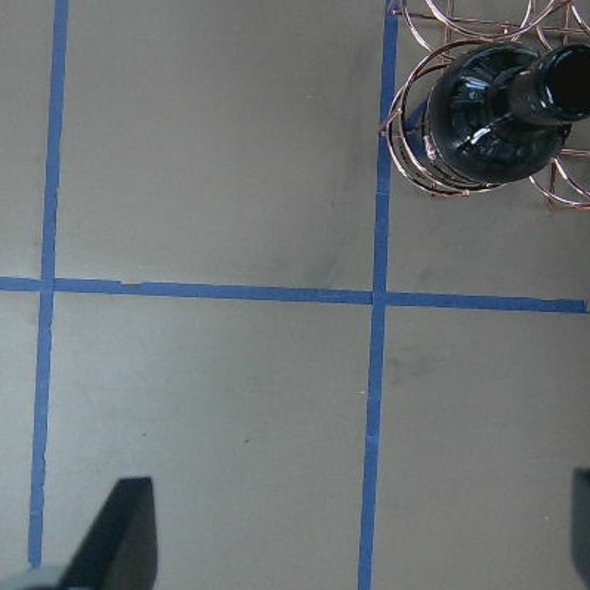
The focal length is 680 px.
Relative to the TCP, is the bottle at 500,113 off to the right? yes
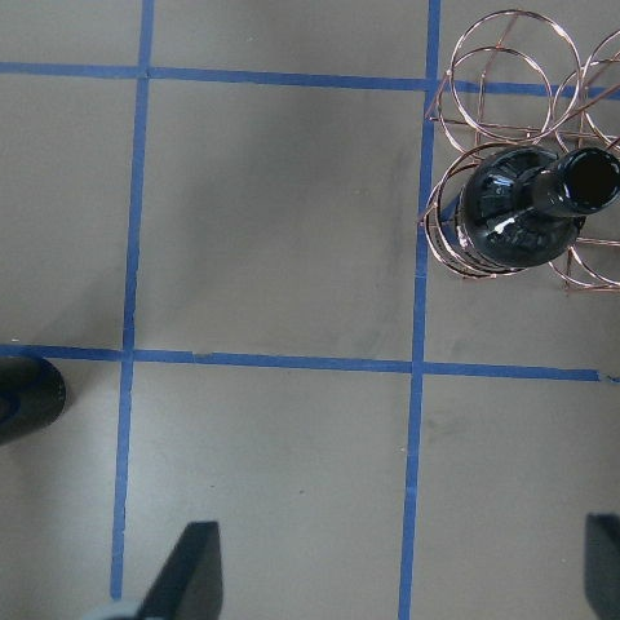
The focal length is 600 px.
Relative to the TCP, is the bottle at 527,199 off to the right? yes
